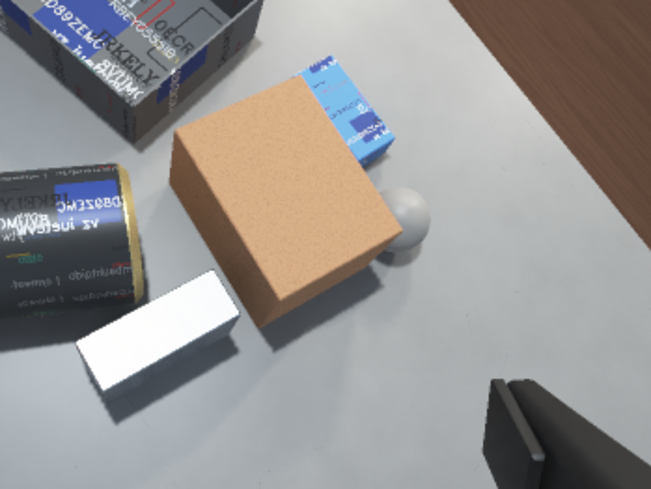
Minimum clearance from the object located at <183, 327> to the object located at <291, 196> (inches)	0.6
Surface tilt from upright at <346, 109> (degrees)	90
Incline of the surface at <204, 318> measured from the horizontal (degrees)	1
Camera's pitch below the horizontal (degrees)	65
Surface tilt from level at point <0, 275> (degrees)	41
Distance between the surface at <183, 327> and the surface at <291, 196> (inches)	3.4
